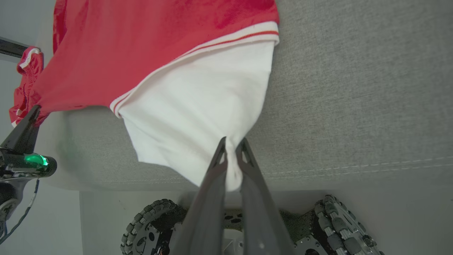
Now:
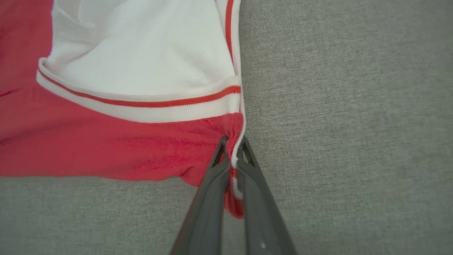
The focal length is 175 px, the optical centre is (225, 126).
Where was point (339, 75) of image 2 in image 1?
out of view
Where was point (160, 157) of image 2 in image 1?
[208, 13]
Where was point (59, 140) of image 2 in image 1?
[144, 28]
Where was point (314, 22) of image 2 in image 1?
out of view
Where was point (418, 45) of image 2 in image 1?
out of view
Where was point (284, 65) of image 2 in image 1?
out of view
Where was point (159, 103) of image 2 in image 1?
out of view
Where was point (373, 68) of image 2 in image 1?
out of view
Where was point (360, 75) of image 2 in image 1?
out of view
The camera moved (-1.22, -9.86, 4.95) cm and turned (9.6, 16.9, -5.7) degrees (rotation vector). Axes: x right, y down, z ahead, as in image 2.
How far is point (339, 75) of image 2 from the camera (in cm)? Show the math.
Same point in image 1: out of view, so can't triangulate
Depth ~ 11.0 cm
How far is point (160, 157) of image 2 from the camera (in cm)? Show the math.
Same point in image 1: (208, 13)
Lens distortion: small
With the camera's turn undone = (208, 13) rotated by (-9.6, -16.9, 5.7) degrees = (167, 42)
Shift in y = 42 - 157 = -115 px
Pixels from centre = 42 - 126 = -84 px
Depth = (focal length * move down - pixels from centre * move ahead) / shift = (175 * (-9.86) - (-84) * 4.95) / (-115) = (-1725.5 - (-415.8)) / (-115) = -1309.7 / (-115) = 11.4 cm
